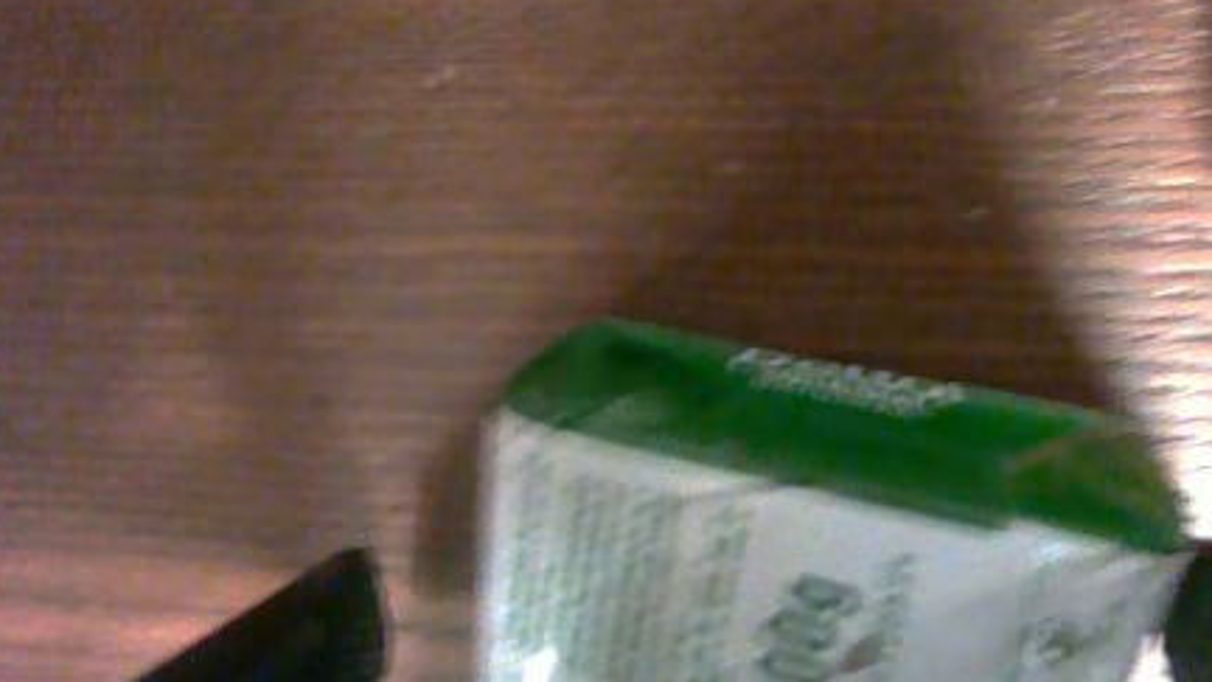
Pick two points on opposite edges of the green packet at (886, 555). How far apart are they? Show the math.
Physical size ≈ 5.4 cm
Edge pixels: (480, 544), (1184, 564)
Apparent size = √((1184 - 480)² + (564 - 544)²) = 704 px
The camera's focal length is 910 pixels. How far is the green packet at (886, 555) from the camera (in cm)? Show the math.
Depth = focal length × physical size / apparent size = 910 × 5.4 / 704 = 7.0 cm
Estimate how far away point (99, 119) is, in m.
0.093
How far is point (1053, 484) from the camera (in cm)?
7.2
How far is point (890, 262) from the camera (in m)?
0.092
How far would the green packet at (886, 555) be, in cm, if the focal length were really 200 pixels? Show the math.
Depth = focal length × physical size / apparent size = 200 × 5.4 / 704 = 1.5 cm
